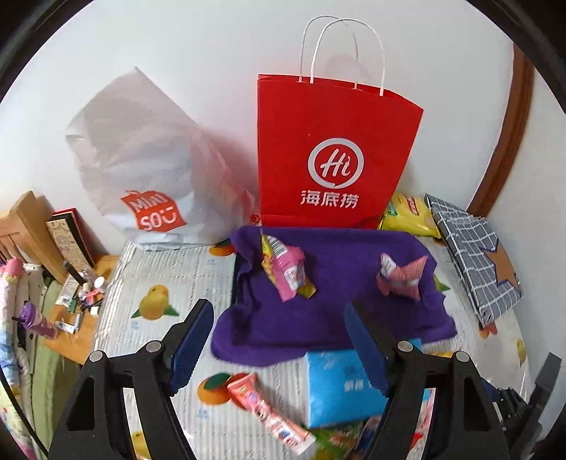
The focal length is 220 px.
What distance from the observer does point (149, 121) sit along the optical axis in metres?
0.182

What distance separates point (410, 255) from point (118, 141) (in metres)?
0.479

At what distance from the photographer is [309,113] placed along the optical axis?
233 millimetres

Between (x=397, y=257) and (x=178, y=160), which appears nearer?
(x=178, y=160)

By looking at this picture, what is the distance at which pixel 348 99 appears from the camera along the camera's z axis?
214 millimetres

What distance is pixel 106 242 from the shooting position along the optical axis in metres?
0.538

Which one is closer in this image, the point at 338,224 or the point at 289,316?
the point at 289,316

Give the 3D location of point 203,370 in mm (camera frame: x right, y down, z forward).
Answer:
(-99, 163, 239)

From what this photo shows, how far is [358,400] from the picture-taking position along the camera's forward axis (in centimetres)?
17.3

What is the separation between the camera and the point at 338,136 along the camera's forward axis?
0.257m

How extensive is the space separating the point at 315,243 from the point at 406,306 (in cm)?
19.3

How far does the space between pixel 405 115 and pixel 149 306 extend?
469mm

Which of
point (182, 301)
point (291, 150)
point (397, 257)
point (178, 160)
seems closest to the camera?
point (178, 160)

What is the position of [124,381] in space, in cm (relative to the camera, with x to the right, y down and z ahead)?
(-6.1, 5.4, 5.7)

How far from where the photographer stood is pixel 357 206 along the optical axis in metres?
0.346

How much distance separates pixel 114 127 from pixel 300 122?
0.222 metres

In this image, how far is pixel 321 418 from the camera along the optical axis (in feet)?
0.537

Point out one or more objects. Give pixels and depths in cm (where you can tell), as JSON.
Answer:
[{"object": "red paper bag", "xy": [332, 155], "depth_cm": 28.0}, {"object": "purple towel", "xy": [336, 311], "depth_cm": 30.1}, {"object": "white plastic bag", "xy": [141, 170], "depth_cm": 21.2}, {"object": "pink tube snack", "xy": [268, 410], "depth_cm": 18.2}, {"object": "cluttered wooden desk", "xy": [71, 311]}]
